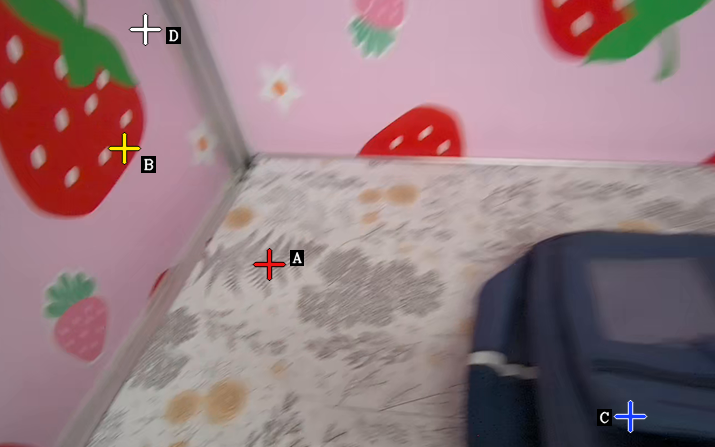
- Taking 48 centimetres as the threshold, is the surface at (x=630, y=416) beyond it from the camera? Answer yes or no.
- no
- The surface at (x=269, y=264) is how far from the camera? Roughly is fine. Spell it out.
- forty-three centimetres
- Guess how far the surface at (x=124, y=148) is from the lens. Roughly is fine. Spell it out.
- forty-four centimetres
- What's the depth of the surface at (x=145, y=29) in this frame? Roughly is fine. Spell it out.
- forty-seven centimetres
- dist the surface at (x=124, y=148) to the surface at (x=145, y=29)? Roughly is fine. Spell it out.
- thirteen centimetres
